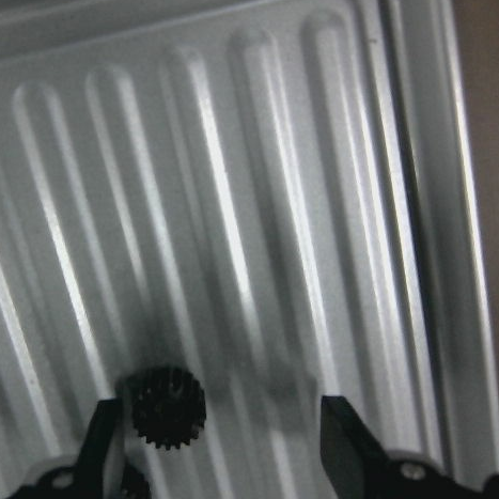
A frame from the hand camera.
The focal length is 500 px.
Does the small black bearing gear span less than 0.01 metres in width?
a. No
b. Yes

a

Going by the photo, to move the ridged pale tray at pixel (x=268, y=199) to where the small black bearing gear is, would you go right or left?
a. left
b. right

a

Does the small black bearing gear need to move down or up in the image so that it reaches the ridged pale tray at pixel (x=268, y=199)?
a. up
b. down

a

